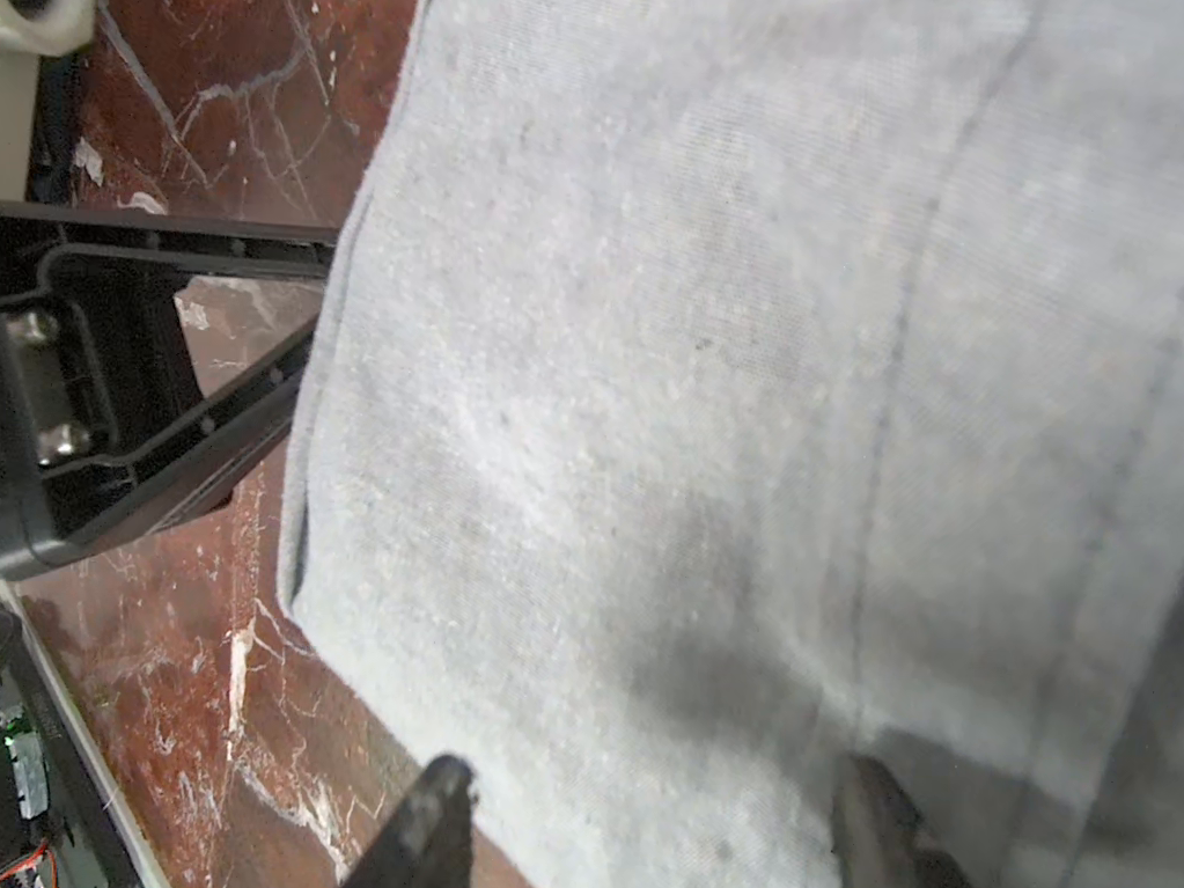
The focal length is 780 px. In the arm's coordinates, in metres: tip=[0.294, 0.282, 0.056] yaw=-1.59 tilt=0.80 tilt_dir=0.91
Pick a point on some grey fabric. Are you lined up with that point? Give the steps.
Grey fabric: at (916, 48)
Going straight down, the gripper lands at: (725, 726)
Offset right in the picture ≈ 0.029 m
Offset up in the picture ≈ 0.080 m
Picture right, in the arm's axes = (cos(yaw), sin(yaw)) = (cos(-1.59), sin(-1.59)) = (-0.019, -1.000)
Picture up, in the arm's axes = (-sin(yaw), cos(yaw)) = (1.000, -0.019)
Move = offset right × picture right + offset up × picture up = 0.029 × (-0.019, -1.000) + 0.080 × (1.000, -0.019) = (0.079, -0.031) m
New position = tip + move = (0.294, 0.282) + (0.079, -0.031) = (0.373, 0.251) m
Distance to move = √(0.079² + (-0.031)²) = 0.085 m
Lined up (within 0.02 m)? 0.085 ≥ 0.02, so no
